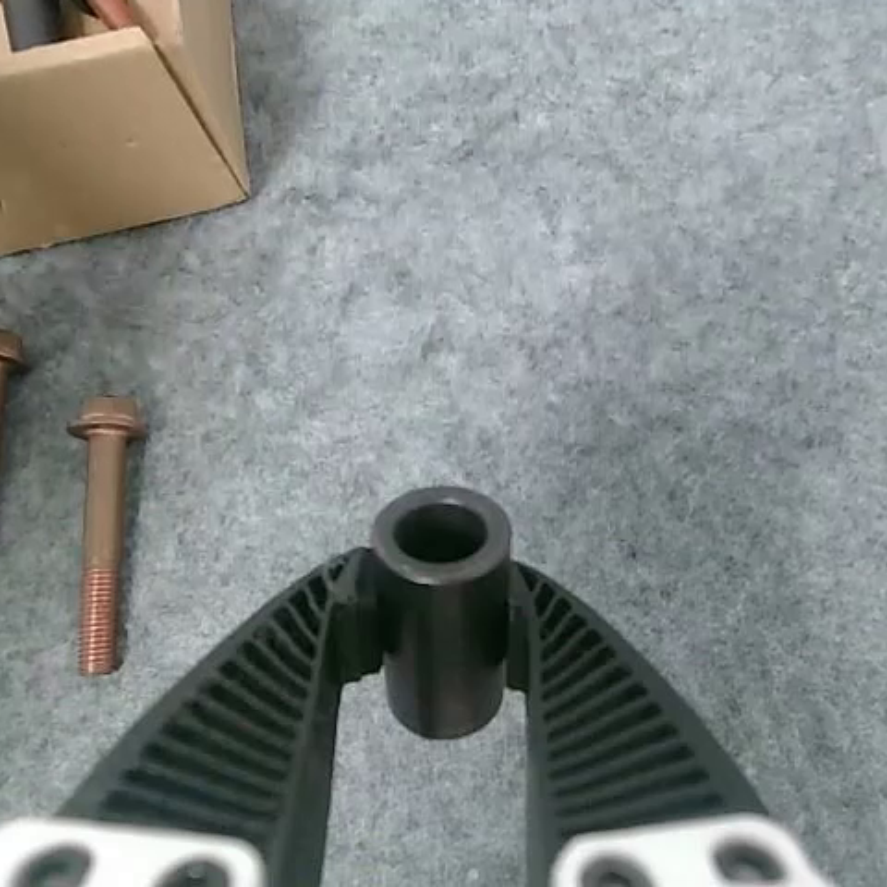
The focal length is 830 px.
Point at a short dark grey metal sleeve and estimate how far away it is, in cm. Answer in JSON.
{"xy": [442, 536], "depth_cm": 12.5}
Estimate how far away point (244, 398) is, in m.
0.24
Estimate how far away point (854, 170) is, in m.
0.25
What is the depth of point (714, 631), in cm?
21.4
